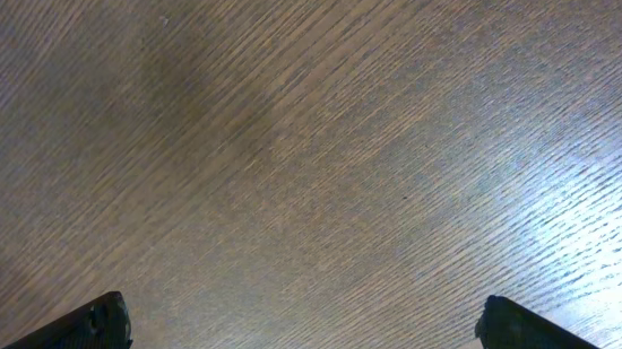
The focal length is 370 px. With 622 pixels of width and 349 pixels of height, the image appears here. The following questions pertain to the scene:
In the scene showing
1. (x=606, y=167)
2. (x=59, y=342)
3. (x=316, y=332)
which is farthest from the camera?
(x=316, y=332)

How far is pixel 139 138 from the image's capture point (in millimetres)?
184

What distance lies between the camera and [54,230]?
20.1cm

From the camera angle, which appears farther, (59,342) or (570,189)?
(570,189)

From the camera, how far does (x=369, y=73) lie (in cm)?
16.8

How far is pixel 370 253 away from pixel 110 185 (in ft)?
0.463

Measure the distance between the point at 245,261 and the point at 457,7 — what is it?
0.159 m

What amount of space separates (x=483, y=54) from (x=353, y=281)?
0.126 meters

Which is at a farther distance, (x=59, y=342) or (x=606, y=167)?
(x=606, y=167)

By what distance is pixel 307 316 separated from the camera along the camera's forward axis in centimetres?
20.1

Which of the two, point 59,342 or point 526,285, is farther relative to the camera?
point 526,285

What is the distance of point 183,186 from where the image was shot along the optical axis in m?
0.188

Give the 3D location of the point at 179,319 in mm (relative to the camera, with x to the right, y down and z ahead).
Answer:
(-76, 83, 208)

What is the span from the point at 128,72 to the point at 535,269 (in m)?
0.224

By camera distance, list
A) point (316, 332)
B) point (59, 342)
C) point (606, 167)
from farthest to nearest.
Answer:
point (316, 332) → point (606, 167) → point (59, 342)

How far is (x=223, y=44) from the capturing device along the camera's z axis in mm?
170

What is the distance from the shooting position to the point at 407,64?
0.166 m

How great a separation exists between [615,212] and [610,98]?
5.5cm

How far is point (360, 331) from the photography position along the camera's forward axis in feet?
0.660

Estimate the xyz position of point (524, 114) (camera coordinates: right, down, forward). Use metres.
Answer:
(0.097, -0.027, 0.168)

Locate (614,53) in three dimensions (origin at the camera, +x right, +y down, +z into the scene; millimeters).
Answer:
(130, -52, 159)

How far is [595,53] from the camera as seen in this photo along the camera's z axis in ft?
0.524

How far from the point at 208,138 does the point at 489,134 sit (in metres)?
0.134
